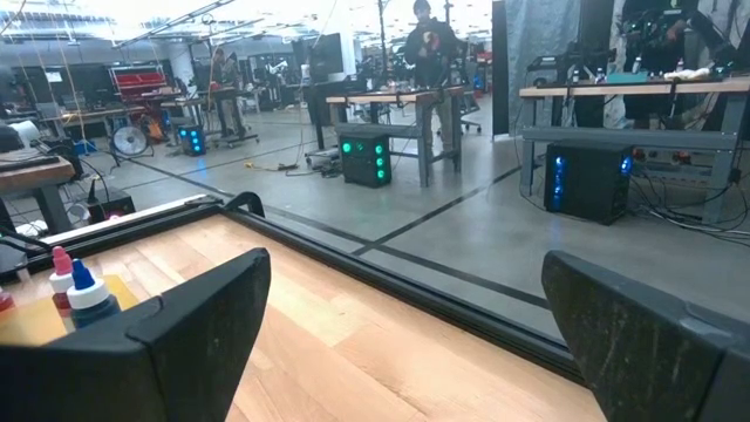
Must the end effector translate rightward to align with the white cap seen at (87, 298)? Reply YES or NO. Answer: NO.
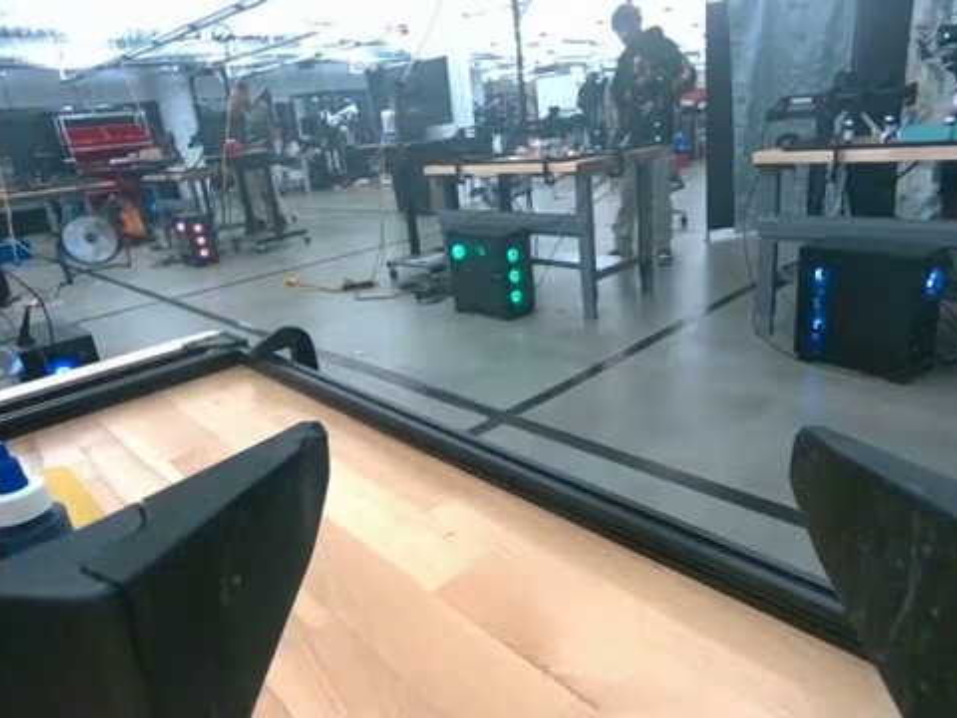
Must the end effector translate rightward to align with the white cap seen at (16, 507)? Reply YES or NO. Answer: NO.
